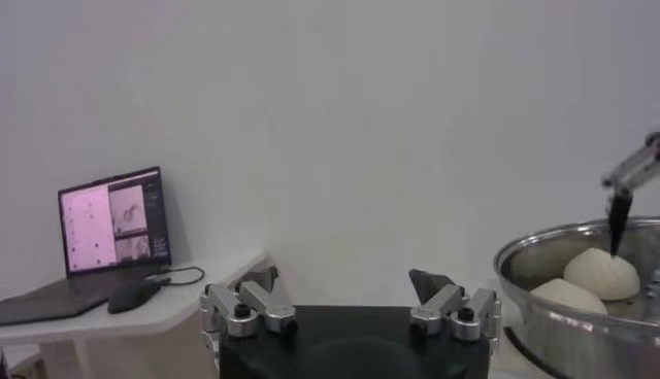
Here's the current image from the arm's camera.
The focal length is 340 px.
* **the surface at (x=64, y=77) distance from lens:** 38 in
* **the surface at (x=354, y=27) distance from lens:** 29 in
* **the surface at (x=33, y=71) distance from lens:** 40 in
